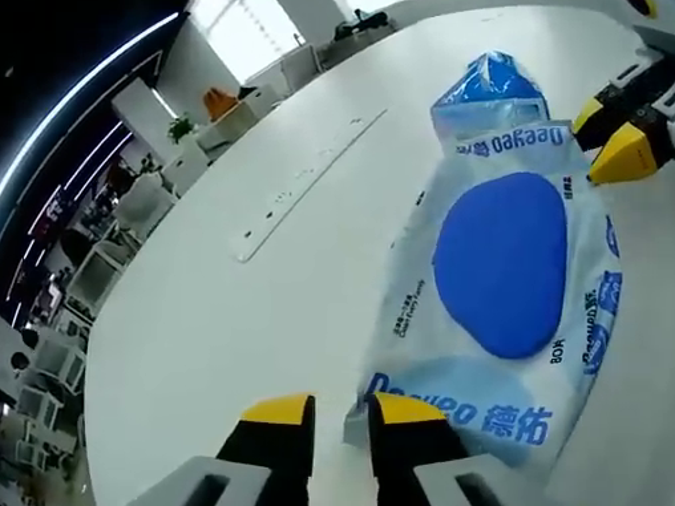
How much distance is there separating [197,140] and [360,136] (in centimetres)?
277.3

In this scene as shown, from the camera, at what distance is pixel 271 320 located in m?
0.217

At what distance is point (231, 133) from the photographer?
2.653m

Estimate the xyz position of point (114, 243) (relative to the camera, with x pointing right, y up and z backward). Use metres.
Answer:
(-1.739, 0.089, -1.693)

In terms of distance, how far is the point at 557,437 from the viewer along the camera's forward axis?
0.212ft

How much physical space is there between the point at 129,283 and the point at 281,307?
57.7 cm

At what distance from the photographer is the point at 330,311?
193mm

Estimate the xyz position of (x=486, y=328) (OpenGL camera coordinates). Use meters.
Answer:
(0.068, -0.034, -0.112)

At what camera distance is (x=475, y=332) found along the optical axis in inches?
4.50

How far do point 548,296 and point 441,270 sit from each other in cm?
5.8

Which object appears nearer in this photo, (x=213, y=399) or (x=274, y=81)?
(x=213, y=399)

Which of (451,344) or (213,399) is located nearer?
(451,344)

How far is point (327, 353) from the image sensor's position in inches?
6.76

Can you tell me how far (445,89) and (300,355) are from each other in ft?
1.267

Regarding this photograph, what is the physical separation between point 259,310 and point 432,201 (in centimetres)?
16.3

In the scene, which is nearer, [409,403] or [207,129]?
[409,403]

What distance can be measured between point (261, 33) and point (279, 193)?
11.580 ft

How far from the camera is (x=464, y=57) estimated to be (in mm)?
403

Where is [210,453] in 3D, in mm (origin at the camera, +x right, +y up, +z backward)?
(-100, -153, -160)

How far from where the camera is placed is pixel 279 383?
175 mm

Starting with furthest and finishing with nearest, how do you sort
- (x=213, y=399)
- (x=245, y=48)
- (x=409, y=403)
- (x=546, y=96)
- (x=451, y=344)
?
(x=245, y=48) > (x=546, y=96) > (x=213, y=399) > (x=451, y=344) > (x=409, y=403)

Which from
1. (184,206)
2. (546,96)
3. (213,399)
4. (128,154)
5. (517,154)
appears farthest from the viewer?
(128,154)

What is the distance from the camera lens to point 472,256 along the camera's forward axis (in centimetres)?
13.4
